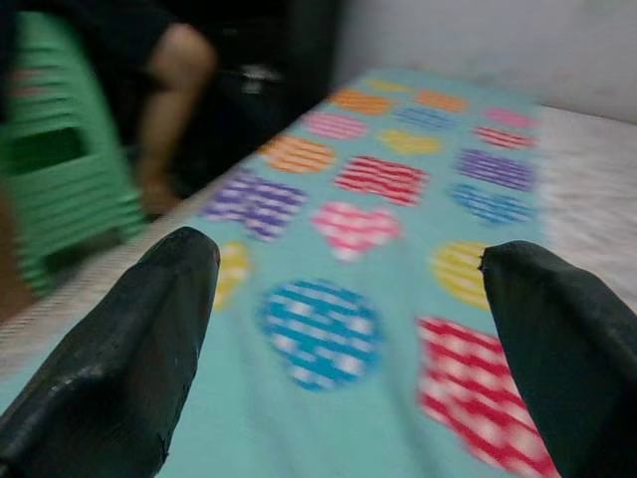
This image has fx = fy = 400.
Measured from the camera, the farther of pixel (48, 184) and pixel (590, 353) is pixel (48, 184).
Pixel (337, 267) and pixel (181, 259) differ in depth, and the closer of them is pixel (181, 259).
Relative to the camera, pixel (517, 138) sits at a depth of 878 millimeters.
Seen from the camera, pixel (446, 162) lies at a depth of 733 millimeters.
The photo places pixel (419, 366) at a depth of 356 millimeters.
